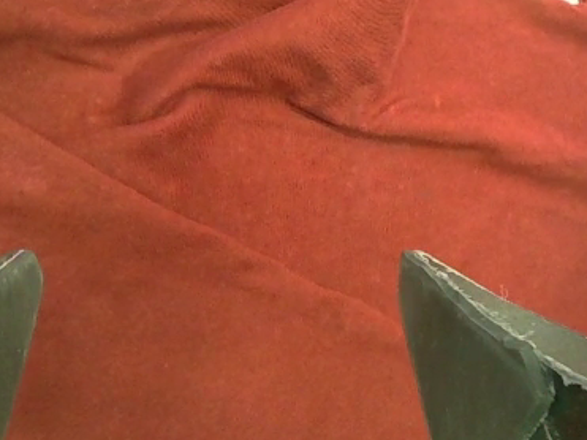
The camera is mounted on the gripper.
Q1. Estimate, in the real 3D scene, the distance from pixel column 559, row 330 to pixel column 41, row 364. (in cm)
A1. approx. 16.9 cm

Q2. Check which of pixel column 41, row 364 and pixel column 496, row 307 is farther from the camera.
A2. pixel column 41, row 364

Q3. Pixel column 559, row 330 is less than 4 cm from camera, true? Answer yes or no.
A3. no

